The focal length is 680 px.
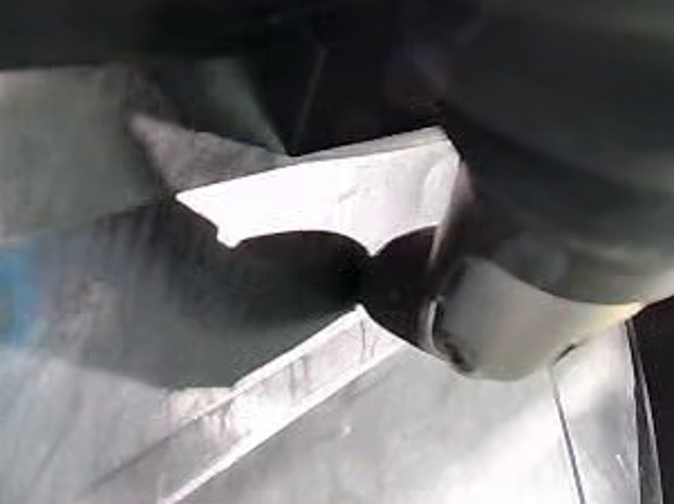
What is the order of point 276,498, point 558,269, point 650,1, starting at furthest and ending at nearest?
point 276,498
point 558,269
point 650,1

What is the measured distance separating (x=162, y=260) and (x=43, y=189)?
0.020 metres

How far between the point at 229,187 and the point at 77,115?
25mm

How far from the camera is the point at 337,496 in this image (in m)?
0.119

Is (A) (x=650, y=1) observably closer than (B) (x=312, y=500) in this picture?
Yes

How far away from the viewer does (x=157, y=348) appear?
0.099 m

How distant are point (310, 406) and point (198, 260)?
1.49 inches

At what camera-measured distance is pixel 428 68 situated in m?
0.084

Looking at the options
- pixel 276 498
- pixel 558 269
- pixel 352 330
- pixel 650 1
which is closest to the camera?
pixel 650 1

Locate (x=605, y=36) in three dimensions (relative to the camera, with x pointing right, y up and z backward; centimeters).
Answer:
(2.5, 2.0, -7.0)

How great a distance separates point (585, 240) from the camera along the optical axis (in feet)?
0.264

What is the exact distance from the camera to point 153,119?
0.101 meters

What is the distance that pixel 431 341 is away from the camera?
0.096 m

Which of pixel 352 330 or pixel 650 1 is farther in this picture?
pixel 352 330

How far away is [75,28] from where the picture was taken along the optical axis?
0.089 meters

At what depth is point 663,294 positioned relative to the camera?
0.085 metres

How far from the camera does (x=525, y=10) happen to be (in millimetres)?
72

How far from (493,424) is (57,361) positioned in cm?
11.1

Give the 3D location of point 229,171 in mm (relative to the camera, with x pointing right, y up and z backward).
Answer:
(-17, 13, -106)

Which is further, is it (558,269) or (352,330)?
(352,330)

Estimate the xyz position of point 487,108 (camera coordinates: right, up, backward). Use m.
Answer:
(0.017, 0.016, -0.083)

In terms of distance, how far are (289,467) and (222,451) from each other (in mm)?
14
